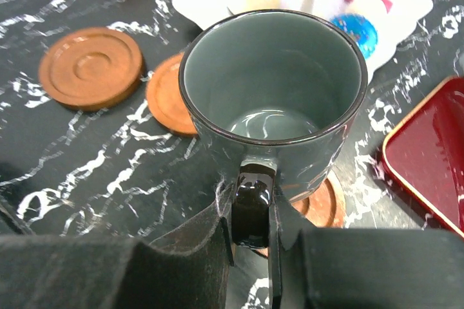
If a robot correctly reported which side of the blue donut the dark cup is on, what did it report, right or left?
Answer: Left.
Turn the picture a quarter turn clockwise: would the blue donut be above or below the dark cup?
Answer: Below.
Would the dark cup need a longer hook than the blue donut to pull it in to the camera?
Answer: No.
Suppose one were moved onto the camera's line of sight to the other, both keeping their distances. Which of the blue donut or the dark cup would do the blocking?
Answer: The dark cup.
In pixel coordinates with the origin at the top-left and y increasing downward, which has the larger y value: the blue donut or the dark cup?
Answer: The dark cup.
